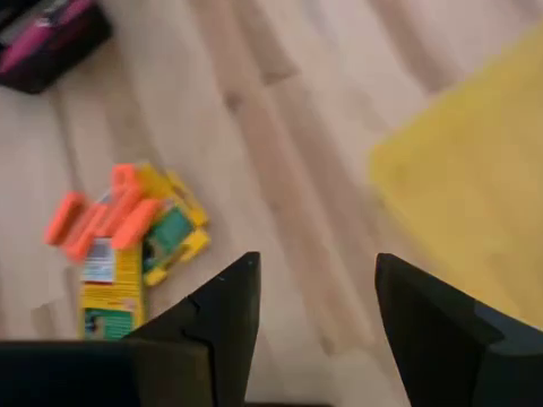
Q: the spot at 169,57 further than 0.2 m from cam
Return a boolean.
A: true
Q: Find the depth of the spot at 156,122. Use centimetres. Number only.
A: 39.9
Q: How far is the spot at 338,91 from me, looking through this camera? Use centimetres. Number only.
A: 35.7
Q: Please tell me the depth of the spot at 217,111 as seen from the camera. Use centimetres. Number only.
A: 38.4
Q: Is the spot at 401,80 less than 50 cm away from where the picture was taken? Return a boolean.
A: true
